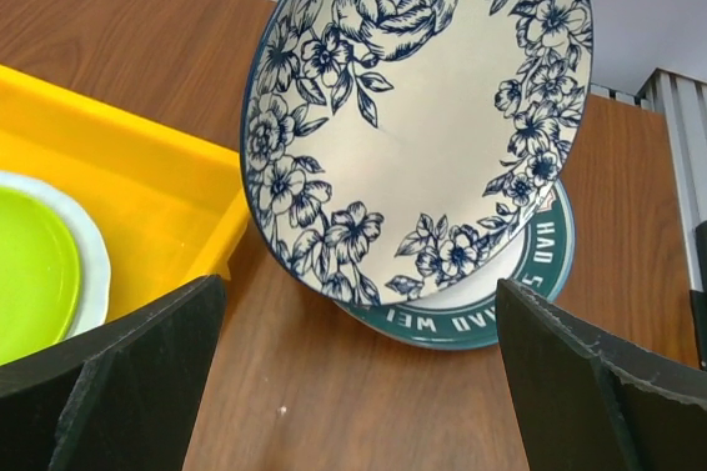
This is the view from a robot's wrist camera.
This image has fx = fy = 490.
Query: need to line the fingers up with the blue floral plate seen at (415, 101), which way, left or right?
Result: Right.
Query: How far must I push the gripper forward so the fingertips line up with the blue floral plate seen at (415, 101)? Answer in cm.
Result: 13 centimetres.
